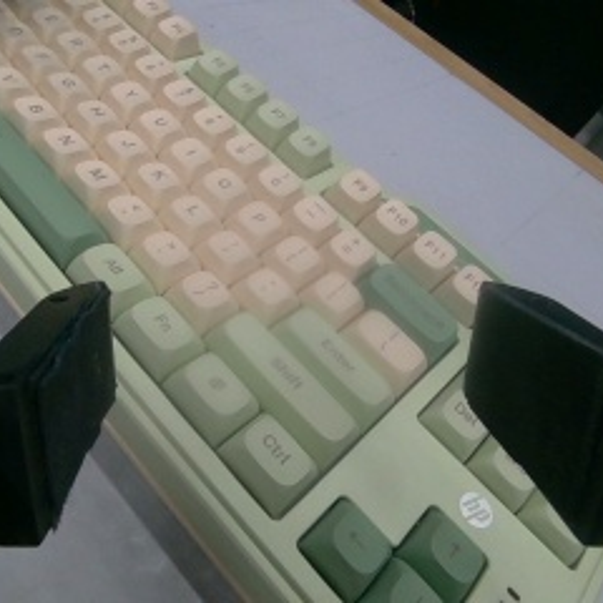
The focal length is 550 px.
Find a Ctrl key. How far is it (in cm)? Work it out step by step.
Location: (270, 461)
Endpoints: (242, 431), (298, 496)
Size in the image = sqrt((298 - 242)^2 + (496 - 431)^2) = 86 px
Actual size ≈ 2.2 cm
Depth = focal length * actual size / size in the image = 550 * 2.2 / 86 = 14.1 cm
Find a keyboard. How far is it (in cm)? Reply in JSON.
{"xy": [116, 162], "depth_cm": 19.3}
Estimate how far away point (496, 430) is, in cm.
9.3
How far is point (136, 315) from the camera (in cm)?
15.4
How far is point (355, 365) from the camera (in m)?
0.166
